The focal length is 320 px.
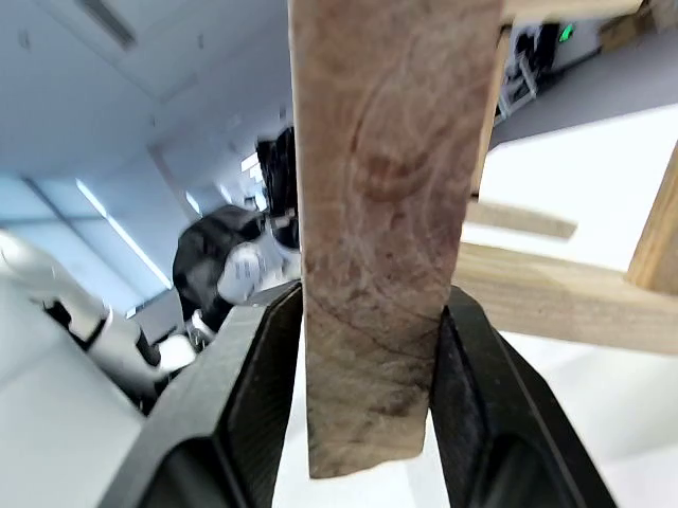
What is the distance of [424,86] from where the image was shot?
62 mm

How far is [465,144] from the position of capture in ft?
0.213

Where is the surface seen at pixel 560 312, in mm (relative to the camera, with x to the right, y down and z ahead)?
(81, 16, 122)

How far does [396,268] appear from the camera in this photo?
0.072m

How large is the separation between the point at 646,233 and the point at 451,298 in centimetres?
11.0

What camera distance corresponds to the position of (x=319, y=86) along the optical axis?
0.201ft

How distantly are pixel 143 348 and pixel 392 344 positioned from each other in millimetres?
402

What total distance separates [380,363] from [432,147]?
0.051 m

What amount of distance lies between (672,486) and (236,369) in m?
0.200

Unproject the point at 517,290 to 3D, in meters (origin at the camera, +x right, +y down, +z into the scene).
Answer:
(0.064, 0.008, 0.120)

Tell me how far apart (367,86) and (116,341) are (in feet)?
1.327

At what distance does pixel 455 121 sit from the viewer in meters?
0.064

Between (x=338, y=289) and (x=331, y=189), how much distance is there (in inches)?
0.88

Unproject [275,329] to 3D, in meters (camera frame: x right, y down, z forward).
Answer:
(-0.016, 0.014, 0.075)

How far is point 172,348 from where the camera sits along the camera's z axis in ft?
1.354

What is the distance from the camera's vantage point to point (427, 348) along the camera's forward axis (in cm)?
7.8

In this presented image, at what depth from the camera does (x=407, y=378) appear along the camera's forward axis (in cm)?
8.2

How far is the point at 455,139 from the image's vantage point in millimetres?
65
